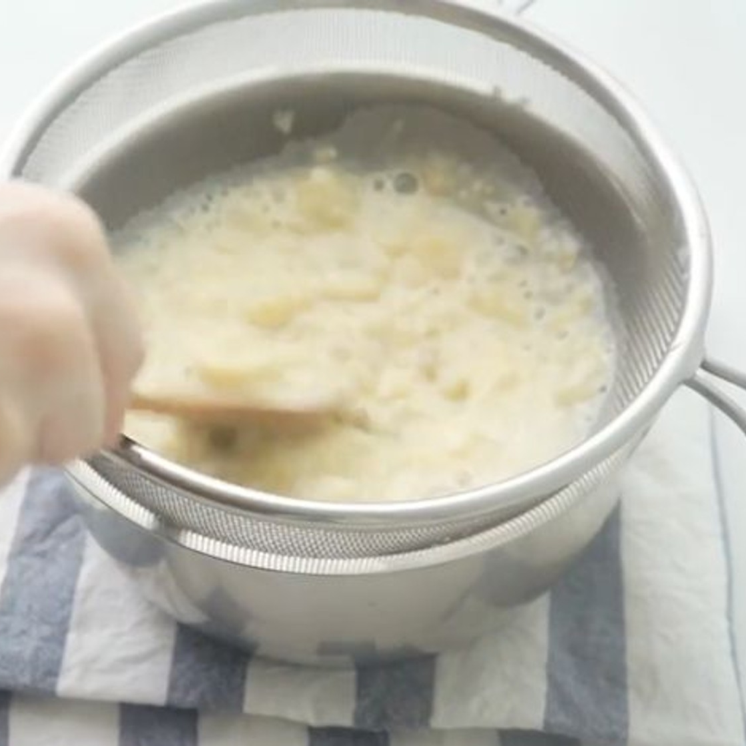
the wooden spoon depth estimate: 664 mm
